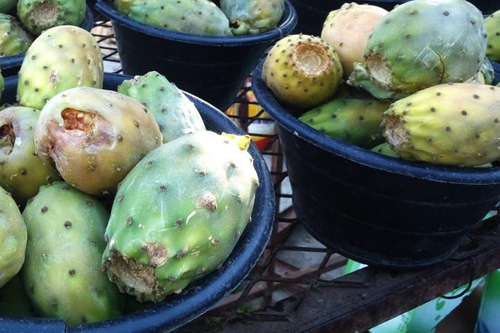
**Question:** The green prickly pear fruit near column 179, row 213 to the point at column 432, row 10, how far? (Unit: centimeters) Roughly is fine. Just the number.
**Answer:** 24

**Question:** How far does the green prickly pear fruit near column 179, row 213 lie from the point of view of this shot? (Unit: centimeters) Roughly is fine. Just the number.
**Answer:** 47

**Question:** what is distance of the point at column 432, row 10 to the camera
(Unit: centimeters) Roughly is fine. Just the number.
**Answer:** 59

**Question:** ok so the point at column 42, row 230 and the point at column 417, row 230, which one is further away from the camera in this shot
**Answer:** point at column 417, row 230

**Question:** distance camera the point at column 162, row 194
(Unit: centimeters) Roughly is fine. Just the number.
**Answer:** 47

